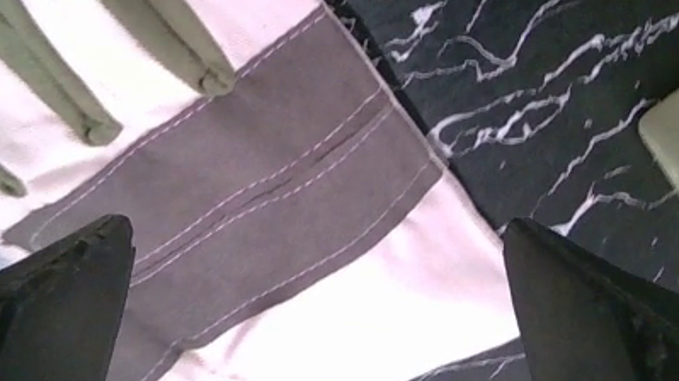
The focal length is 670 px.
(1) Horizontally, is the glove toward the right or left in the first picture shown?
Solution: Left
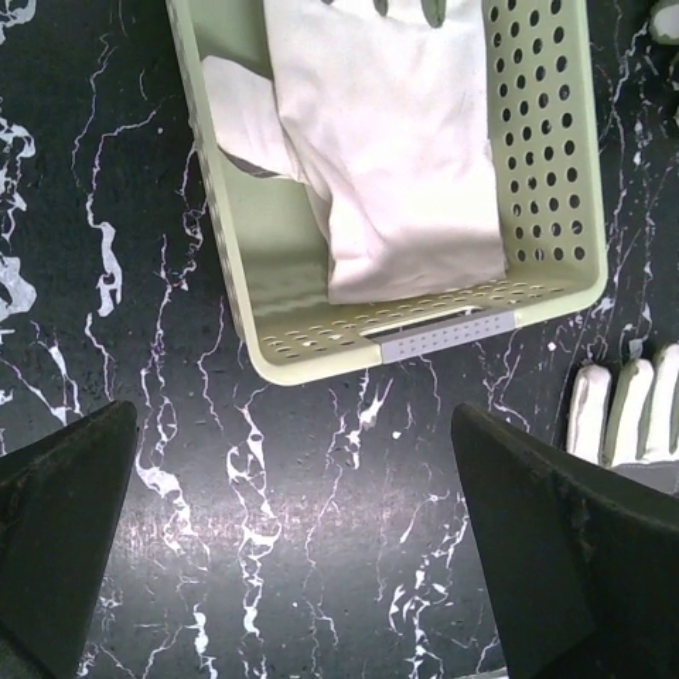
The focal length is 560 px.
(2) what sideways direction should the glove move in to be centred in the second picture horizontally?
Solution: Left
